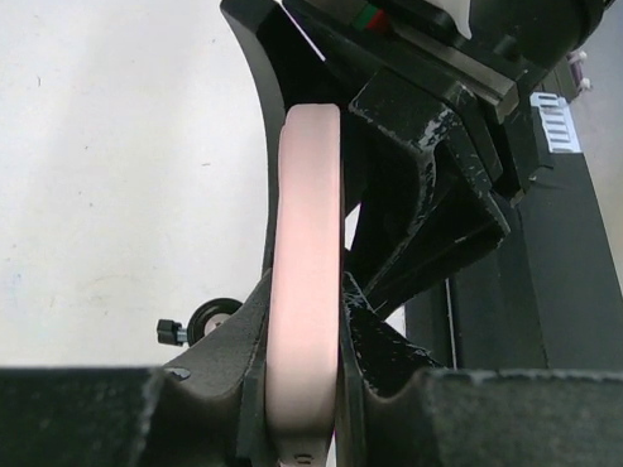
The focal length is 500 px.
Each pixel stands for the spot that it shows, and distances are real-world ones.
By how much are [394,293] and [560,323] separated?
0.795 feet

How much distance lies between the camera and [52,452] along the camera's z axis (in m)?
0.031

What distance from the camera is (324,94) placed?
0.516 ft

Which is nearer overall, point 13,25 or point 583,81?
point 583,81

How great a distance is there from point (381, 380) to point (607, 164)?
1.452 ft

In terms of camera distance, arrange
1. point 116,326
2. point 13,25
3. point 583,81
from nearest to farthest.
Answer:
point 116,326 < point 583,81 < point 13,25

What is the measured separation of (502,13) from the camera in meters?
0.130

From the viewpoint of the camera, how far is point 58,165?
430 millimetres

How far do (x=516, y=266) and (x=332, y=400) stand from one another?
33.0 centimetres

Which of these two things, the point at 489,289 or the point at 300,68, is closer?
the point at 300,68

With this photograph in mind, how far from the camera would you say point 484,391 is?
0.033 m

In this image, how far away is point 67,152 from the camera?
0.436 meters

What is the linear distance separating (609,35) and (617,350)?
0.337 meters

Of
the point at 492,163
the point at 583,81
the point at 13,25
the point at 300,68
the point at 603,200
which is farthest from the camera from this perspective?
the point at 13,25

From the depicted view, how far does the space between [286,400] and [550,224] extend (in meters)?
0.369

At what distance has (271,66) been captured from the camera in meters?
0.145

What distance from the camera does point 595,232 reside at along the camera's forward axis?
394mm

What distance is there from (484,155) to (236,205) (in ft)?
1.007

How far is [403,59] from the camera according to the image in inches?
4.49

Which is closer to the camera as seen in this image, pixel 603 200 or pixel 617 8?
pixel 603 200

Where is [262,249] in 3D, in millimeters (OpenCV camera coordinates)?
(-39, 12, 394)

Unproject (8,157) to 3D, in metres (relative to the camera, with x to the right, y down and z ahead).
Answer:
(-0.267, -0.067, 0.433)

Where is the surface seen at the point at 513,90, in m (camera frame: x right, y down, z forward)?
(0.044, -0.031, 0.107)
